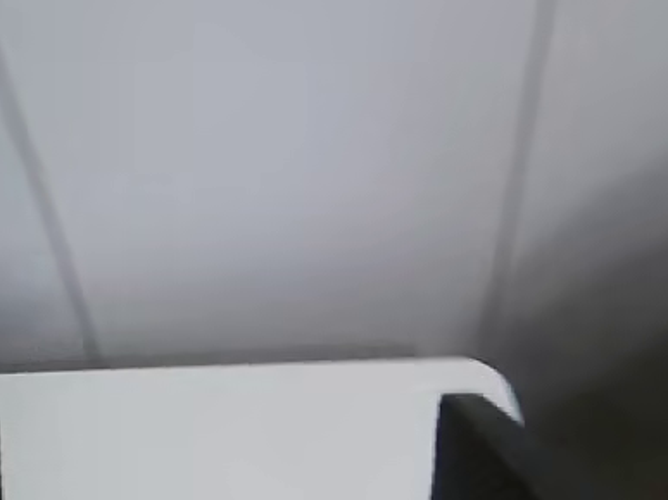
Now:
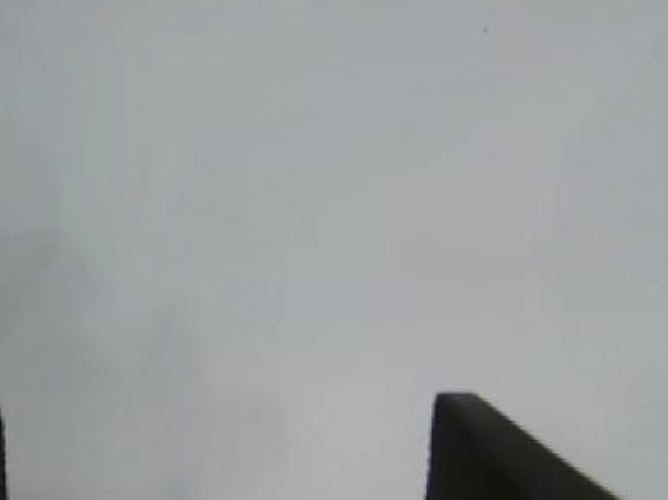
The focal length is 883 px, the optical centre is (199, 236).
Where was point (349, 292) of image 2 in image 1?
out of view
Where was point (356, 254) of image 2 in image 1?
out of view
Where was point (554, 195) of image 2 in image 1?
out of view
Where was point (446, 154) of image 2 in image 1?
out of view
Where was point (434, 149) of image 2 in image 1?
out of view
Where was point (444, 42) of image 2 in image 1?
out of view
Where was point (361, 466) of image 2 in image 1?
out of view
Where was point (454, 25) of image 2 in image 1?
out of view
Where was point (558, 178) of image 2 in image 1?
out of view
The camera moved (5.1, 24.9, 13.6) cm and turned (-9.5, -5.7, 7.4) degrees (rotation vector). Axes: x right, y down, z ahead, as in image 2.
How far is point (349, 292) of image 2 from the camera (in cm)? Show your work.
Match in image 1: out of view, so can't triangulate
Estimated depth ~ 31.5 cm
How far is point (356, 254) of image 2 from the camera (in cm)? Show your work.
Match in image 1: out of view, so can't triangulate
Estimated depth ~ 32.4 cm
